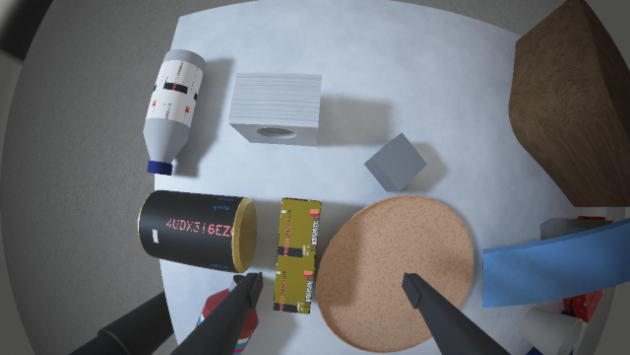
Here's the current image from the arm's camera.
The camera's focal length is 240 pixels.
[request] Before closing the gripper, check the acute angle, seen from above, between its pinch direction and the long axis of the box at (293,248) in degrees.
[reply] 86
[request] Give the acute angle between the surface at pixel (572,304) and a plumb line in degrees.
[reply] 0
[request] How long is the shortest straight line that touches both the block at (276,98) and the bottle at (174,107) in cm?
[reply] 7
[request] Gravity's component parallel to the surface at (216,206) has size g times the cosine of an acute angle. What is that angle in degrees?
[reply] 41
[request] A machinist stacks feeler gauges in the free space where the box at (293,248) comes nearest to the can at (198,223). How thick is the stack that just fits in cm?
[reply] 3
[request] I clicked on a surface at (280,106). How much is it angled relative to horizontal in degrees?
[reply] 0
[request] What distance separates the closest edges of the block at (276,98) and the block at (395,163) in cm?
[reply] 6
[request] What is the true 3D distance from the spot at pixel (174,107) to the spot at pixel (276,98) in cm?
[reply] 12
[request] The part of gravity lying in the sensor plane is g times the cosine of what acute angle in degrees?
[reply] 85
